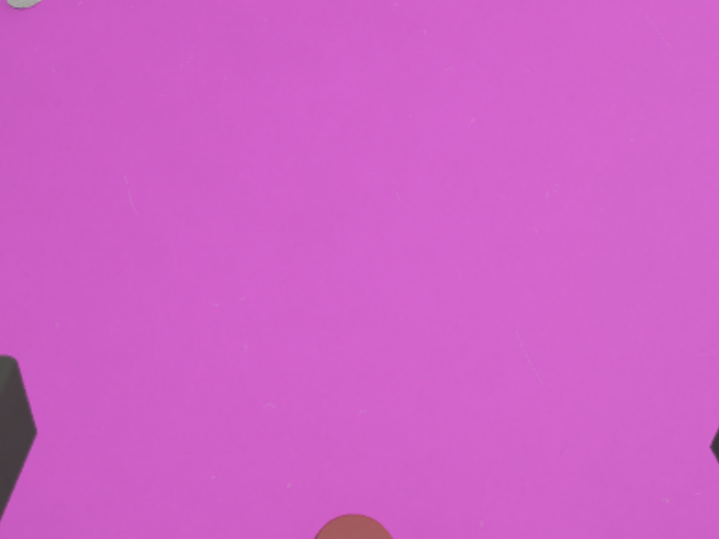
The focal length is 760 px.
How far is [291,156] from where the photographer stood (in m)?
0.420

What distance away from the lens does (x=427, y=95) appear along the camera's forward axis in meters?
0.440

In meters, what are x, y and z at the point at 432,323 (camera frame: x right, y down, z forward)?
(0.035, 0.026, 0.371)

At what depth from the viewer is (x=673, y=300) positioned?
0.377 metres

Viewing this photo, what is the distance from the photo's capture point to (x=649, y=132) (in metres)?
0.426

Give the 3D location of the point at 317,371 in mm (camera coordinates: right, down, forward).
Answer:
(-20, 49, 359)

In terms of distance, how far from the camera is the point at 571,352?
1.194ft

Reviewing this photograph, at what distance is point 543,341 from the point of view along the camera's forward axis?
0.367 meters

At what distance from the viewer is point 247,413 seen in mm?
349

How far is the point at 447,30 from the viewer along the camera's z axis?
0.464 metres

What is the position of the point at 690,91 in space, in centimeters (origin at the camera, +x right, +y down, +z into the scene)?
(18.3, -9.8, 44.0)

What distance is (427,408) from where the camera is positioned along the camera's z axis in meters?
0.350
